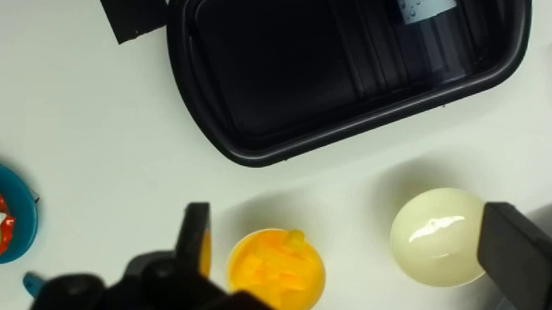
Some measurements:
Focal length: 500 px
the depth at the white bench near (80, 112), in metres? 0.414 metres
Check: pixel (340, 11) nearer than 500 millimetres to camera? yes
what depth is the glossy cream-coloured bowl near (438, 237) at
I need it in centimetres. 40.8 centimetres
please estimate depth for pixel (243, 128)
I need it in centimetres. 41.1 centimetres
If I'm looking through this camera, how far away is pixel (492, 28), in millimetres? 377 millimetres
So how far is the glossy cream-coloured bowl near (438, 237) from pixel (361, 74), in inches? 5.7 inches
